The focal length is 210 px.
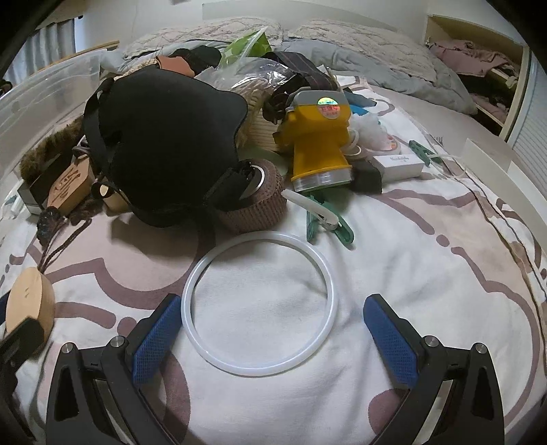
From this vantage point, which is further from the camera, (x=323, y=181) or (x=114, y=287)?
(x=323, y=181)

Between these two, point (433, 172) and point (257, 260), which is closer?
point (257, 260)

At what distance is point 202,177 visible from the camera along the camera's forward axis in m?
0.102

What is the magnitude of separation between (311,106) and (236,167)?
0.224 ft

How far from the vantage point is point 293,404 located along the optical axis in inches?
2.69

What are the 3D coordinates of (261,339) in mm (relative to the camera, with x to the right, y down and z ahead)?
(-6, 48, 89)

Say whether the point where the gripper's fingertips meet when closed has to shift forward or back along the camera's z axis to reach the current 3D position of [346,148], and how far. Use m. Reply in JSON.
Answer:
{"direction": "forward", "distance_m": 0.027}

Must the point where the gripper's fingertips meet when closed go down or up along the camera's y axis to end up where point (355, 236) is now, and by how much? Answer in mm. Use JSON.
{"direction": "up", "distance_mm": 36}

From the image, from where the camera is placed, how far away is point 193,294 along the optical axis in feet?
0.337

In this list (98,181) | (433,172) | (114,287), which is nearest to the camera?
(114,287)

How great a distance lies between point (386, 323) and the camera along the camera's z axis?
7.8 centimetres

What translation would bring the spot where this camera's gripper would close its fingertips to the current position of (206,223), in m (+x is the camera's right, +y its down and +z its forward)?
(-0.046, -0.044, 0.005)

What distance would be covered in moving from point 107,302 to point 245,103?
0.149 m

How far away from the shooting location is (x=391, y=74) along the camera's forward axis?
0.558 meters

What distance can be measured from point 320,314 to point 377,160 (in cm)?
14.2

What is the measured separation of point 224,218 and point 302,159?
0.073 metres

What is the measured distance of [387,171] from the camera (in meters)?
0.159

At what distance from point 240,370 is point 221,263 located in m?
0.059

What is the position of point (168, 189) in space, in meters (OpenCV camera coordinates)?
(-0.057, -0.025, 0.101)

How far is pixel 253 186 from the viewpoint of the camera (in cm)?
11.6

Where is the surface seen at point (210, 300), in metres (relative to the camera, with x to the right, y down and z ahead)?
(-0.033, 0.033, 0.101)

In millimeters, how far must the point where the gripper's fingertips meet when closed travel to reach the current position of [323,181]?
81

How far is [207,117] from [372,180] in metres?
0.128

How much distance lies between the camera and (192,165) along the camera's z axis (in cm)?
9.8

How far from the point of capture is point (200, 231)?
0.130m

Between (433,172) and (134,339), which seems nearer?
(134,339)

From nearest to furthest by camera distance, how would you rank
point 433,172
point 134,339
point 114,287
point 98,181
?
1. point 134,339
2. point 114,287
3. point 98,181
4. point 433,172
